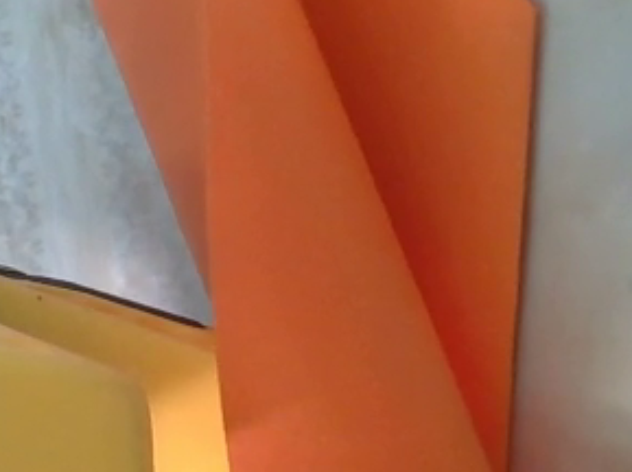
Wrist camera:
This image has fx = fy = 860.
1. Find the distance between the spot at pixel [630, 199] and the camera. I need it in mm. Answer in a sentence.
The spot at pixel [630, 199] has a depth from the camera of 89 millimeters.
2. Quick one: depth of the spot at pixel [97, 112]? I need it in mm. Answer in a sentence.
The spot at pixel [97, 112] is at a depth of 222 millimeters.
3. Give the depth of the spot at pixel [469, 232] relative to the camera. I need it in mm. Answer in a sentence.
The depth at the spot at pixel [469, 232] is 106 millimeters.
4. Straight-line distance, the spot at pixel [543, 425] to the spot at pixel [506, 202]? I need it in mm. Answer in a sentence.
The segment joining the spot at pixel [543, 425] and the spot at pixel [506, 202] has a length of 26 millimeters.
